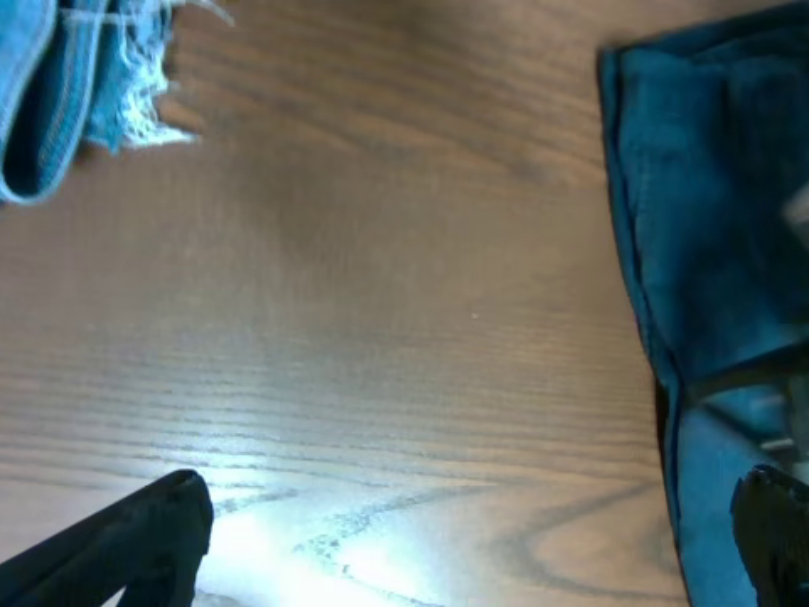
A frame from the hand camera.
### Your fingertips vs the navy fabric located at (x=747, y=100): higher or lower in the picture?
lower

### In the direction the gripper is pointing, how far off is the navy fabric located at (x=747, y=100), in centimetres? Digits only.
30.0

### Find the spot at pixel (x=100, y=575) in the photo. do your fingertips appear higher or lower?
higher

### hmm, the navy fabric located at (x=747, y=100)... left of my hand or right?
right

